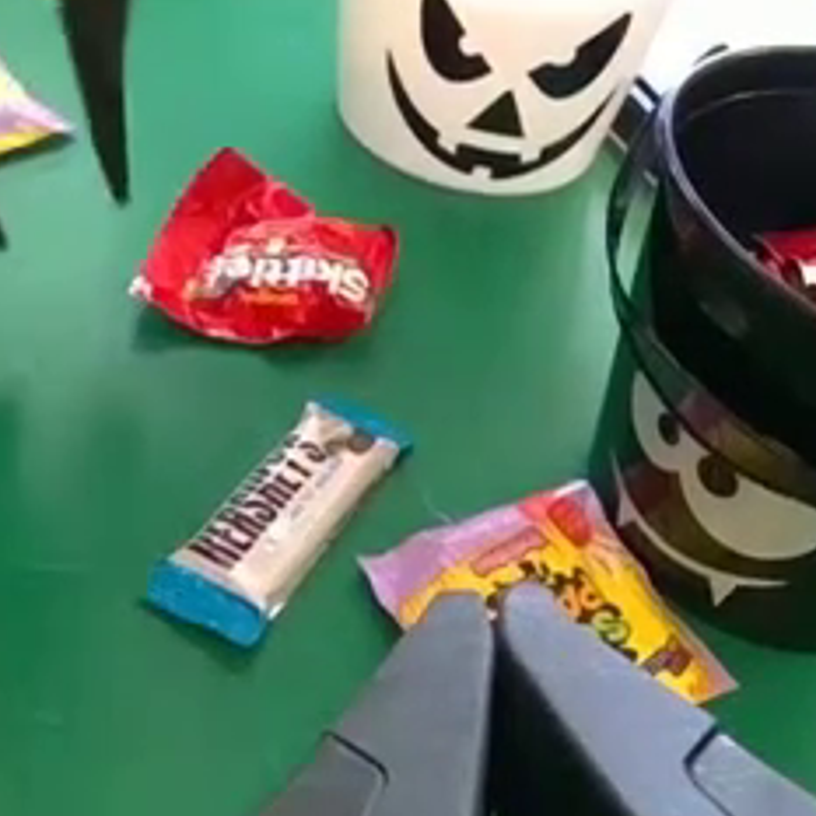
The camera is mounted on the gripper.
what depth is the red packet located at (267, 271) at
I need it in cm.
37.2 centimeters.
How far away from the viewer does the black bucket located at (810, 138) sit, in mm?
335 millimeters.
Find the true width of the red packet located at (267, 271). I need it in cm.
7.7 centimeters.
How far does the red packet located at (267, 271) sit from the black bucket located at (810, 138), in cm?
17.1 centimeters.
